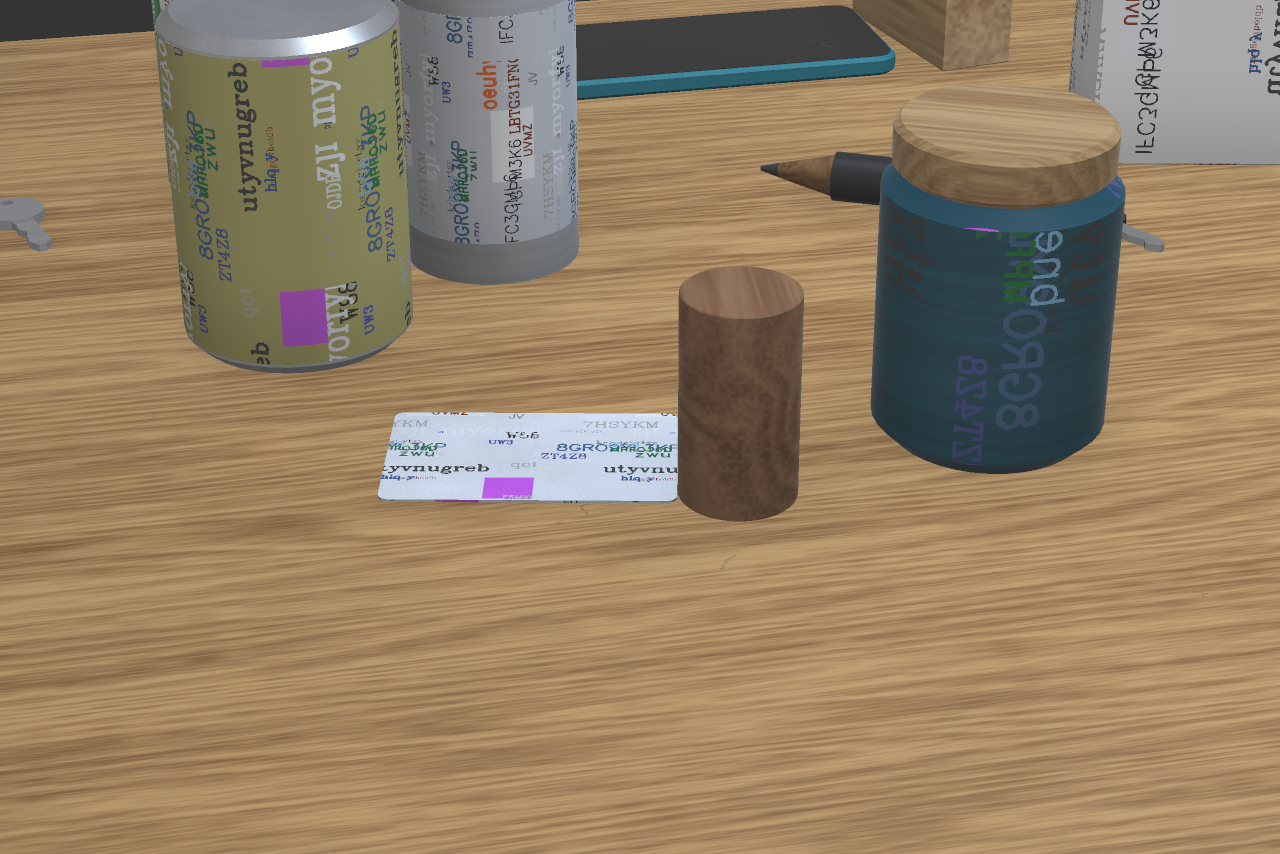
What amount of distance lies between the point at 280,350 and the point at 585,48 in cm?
30.1

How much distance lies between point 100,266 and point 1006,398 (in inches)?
13.00

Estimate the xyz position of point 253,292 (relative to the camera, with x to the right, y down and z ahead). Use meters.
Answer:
(-0.119, -0.042, 0.773)

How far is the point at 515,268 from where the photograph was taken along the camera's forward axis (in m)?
0.85

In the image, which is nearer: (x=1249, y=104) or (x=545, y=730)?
(x=545, y=730)

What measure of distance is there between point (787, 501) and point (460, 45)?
0.662 ft

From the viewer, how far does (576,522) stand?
0.71 m

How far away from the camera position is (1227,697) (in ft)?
2.06

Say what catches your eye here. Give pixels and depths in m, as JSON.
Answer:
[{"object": "card", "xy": [531, 458], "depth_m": 0.738}, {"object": "phone", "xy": [726, 51], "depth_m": 1.033}]

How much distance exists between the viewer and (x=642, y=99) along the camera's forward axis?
39.63 inches

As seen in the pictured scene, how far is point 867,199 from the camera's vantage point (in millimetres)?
903

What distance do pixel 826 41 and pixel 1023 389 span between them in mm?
366

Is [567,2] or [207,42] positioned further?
[567,2]

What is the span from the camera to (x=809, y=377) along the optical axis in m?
0.79

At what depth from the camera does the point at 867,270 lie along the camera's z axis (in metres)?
0.86

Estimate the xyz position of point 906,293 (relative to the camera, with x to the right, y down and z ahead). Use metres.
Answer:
(0.076, -0.038, 0.713)

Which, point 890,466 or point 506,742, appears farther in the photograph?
point 890,466

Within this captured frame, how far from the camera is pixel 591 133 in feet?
3.19
